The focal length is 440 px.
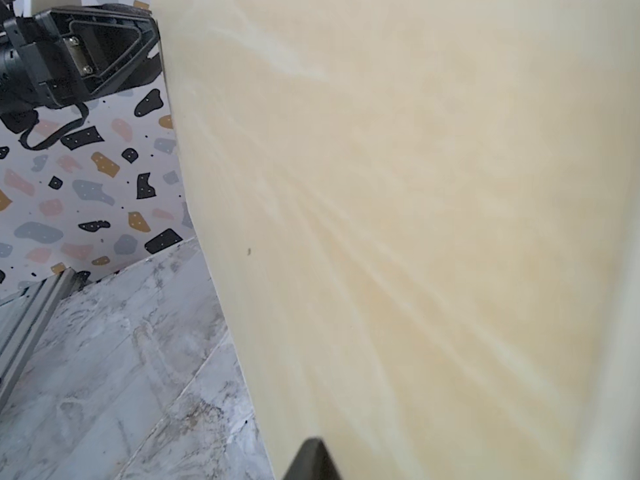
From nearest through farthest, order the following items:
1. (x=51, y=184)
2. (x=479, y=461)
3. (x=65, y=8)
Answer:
(x=479, y=461), (x=65, y=8), (x=51, y=184)

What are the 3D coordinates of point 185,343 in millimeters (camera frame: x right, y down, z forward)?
(-142, 105, 534)

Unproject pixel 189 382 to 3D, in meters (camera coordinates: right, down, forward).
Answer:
(-0.123, 0.131, 0.481)

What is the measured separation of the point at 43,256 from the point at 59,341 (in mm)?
211

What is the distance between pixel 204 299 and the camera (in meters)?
0.586

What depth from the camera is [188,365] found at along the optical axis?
504mm

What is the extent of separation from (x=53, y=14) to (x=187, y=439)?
341 mm

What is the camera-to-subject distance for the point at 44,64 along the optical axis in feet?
1.256

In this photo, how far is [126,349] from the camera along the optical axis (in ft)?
1.889

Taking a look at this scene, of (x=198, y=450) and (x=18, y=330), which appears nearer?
(x=198, y=450)

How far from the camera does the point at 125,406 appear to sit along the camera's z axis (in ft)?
1.634

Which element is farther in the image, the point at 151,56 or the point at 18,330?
the point at 18,330

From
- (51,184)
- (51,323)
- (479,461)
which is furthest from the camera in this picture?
(51,184)

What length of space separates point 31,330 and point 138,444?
1.150 ft

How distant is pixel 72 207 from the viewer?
0.782 m

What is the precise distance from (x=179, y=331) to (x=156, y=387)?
7.2cm

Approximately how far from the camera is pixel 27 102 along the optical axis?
435mm

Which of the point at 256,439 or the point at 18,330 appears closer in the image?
the point at 256,439

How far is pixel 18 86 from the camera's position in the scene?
426mm

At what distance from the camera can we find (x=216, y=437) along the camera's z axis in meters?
0.414

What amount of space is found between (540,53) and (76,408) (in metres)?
0.592

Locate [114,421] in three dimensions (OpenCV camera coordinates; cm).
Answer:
(-19.3, 16.3, 49.0)

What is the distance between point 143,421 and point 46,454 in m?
0.102
